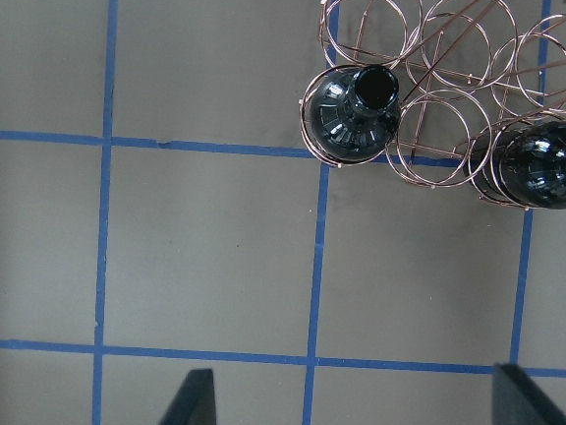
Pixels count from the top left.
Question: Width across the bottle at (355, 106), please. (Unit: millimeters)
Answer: 69 millimeters

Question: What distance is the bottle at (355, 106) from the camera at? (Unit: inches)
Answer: 10.4 inches

